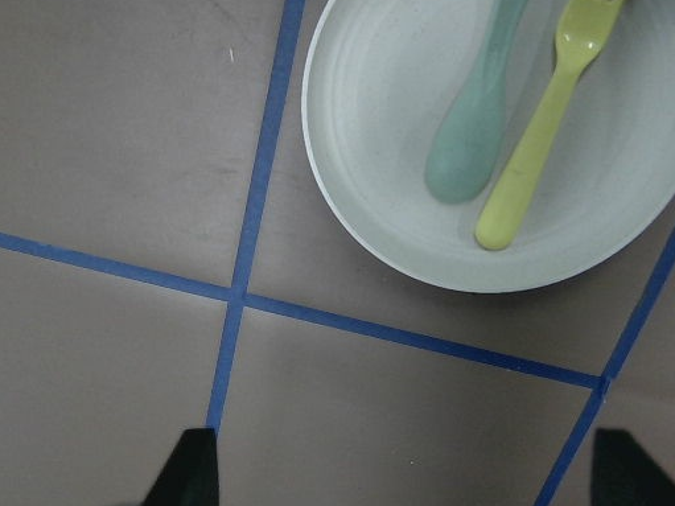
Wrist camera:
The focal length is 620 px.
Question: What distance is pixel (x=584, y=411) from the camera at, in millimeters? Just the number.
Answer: 408

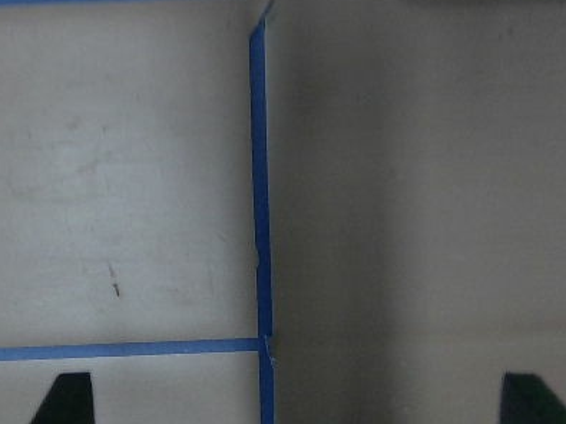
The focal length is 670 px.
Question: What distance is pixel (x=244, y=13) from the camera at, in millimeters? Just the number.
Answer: 417

